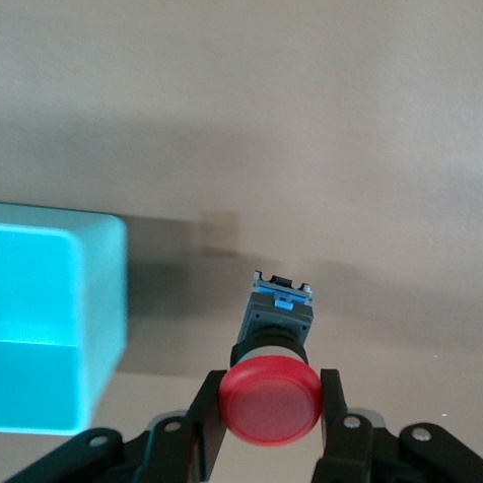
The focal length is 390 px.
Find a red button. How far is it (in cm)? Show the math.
Location: (269, 394)
Edges: (219, 400), (321, 400)
Apparent span = 321 - 219 = 102 px
Physical span ≈ 3.5 cm
Distance from the camera = focal length · physical span / apparent span = 390 · 3.5 / 102 = 13.4 cm
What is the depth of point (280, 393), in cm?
13.4
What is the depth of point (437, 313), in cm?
26.6
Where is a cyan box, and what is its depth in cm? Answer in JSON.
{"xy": [48, 267], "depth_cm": 24.4}
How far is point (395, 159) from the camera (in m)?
0.238
